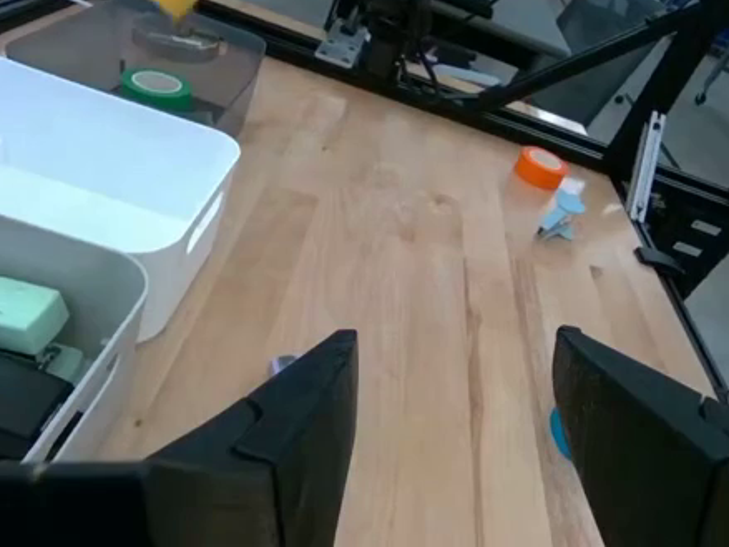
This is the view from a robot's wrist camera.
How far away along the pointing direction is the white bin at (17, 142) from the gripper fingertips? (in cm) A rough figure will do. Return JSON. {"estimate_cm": 28}
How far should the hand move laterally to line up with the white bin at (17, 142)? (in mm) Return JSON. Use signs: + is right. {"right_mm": -278}
